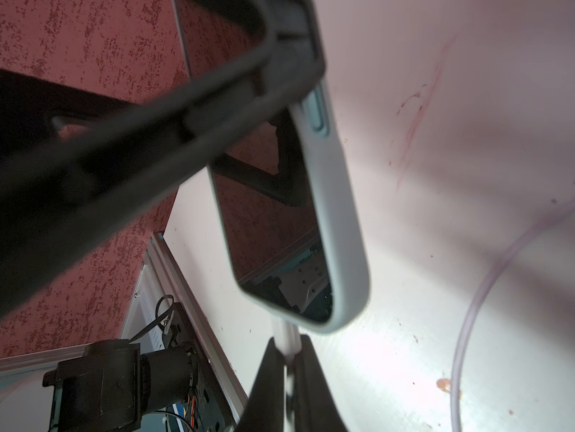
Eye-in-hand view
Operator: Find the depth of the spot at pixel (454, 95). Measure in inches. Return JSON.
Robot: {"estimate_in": 7}
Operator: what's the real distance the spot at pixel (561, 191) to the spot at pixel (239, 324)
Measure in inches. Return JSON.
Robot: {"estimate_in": 12}
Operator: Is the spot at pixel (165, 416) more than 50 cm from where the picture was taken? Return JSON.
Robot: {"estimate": false}
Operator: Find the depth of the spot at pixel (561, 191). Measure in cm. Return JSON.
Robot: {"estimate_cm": 13}
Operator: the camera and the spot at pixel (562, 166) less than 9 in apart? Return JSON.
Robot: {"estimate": true}
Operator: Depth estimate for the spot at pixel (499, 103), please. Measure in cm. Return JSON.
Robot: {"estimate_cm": 15}
